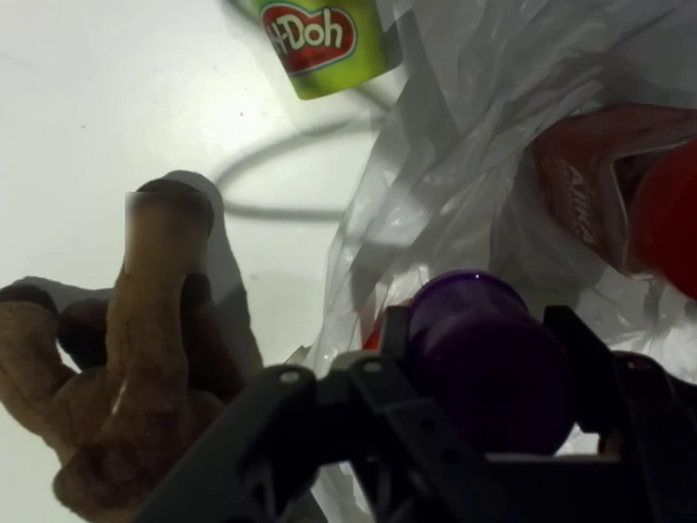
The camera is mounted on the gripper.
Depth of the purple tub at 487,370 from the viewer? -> That's 13.7cm.
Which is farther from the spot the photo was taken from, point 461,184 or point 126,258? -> It would be point 126,258.
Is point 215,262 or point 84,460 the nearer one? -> That's point 84,460.
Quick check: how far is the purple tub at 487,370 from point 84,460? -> 13.2cm or so.
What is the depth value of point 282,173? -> Maybe 23.5cm.
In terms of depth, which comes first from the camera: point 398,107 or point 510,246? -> Point 398,107 is nearer the lens.
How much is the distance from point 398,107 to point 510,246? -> Roughly 8.6cm.
